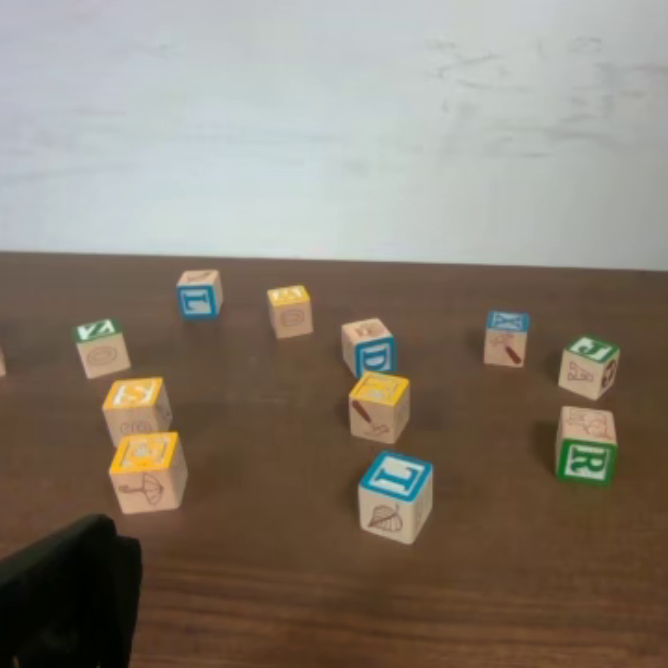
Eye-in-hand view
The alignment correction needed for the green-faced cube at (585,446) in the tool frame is 9 centimetres to the right and 13 centimetres down.
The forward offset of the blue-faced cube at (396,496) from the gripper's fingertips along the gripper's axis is 17 centimetres.
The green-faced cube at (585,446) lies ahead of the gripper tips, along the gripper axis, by 21 centimetres.
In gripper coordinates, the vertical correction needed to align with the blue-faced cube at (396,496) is 13 centimetres down.
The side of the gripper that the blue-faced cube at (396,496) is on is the left.
